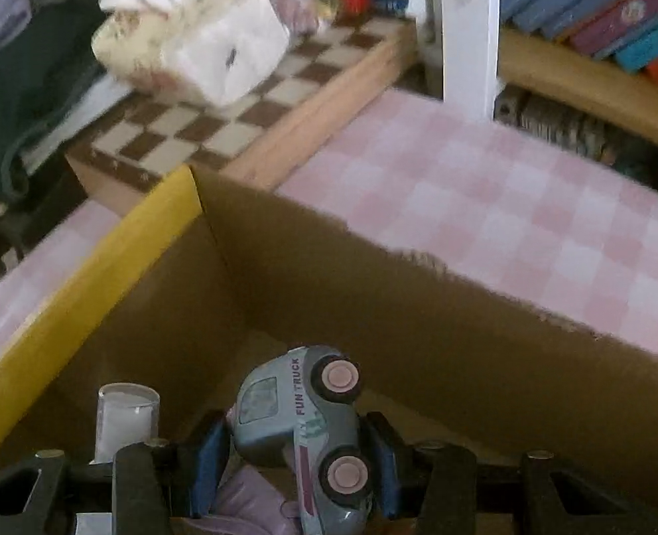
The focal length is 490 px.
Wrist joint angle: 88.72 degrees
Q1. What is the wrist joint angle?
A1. The wrist joint angle is 88.72 degrees.

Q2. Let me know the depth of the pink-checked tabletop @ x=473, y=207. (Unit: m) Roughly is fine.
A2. 0.31m.

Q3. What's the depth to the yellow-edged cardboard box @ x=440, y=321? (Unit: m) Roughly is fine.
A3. 0.16m.

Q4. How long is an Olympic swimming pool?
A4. 50 metres

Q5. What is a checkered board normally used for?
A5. It is normally used for playing games like chess or checkers.

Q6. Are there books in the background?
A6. Yes, on a shelf.

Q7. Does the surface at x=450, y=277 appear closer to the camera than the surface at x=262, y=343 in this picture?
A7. Yes.

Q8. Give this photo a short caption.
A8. Gripper holding a toy over a box

